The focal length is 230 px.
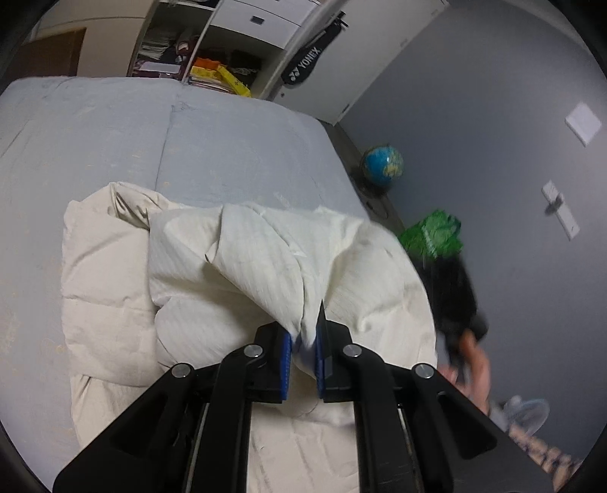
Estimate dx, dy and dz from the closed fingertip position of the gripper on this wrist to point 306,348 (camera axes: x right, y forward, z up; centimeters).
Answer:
(0.2, -3.3, -0.9)

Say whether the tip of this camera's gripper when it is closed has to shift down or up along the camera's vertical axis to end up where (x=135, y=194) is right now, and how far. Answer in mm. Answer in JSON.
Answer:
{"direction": "up", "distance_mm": 107}

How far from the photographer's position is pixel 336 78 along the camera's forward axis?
1.650 meters

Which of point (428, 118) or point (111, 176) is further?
point (428, 118)

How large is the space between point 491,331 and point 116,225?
1732 millimetres

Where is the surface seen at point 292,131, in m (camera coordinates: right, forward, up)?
(-0.040, 0.761, 0.422)

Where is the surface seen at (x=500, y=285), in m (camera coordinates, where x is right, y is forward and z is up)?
(1.191, 1.029, -0.220)

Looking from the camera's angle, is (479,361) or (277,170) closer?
(479,361)

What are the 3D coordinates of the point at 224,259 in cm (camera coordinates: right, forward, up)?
(-4.4, 12.6, -0.6)

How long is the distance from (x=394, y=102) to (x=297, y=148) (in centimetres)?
150.8

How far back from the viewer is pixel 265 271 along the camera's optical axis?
0.118m

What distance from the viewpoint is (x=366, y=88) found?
71.81 inches

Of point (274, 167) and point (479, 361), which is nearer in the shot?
point (479, 361)

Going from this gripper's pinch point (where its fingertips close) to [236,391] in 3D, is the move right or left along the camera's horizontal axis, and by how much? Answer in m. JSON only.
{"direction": "left", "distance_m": 0.020}

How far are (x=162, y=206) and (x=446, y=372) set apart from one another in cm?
36.2

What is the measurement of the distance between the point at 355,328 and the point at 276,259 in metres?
0.056

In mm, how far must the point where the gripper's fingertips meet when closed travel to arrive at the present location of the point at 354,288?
32

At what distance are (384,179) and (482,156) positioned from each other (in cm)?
71.8

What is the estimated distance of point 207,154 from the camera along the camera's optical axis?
49.2 cm

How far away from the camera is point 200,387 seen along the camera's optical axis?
2.54 inches

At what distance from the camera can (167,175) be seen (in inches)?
15.75

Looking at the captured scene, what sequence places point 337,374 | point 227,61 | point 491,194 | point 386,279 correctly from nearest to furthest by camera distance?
point 337,374
point 386,279
point 491,194
point 227,61

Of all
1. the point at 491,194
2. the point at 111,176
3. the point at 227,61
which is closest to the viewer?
the point at 111,176

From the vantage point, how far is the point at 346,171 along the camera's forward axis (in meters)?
1.706

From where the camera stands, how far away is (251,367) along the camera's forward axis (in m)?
0.074

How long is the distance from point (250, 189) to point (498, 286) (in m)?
1.456

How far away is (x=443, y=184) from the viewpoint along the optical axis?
1.357 m
